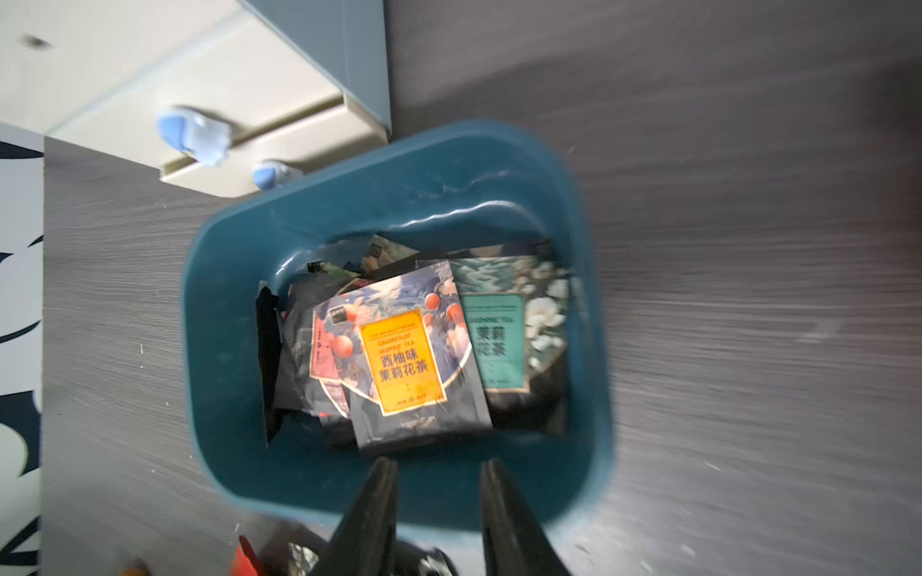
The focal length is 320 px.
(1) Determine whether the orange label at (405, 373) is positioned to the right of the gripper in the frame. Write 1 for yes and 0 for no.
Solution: 0
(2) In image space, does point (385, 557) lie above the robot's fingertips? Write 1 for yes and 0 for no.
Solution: 0
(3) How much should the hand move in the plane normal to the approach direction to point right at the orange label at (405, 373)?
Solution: 24 millimetres to the left and 26 millimetres down
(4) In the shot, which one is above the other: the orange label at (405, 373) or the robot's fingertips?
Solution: the orange label at (405, 373)
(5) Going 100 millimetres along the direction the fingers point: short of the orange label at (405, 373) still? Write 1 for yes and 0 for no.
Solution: 0
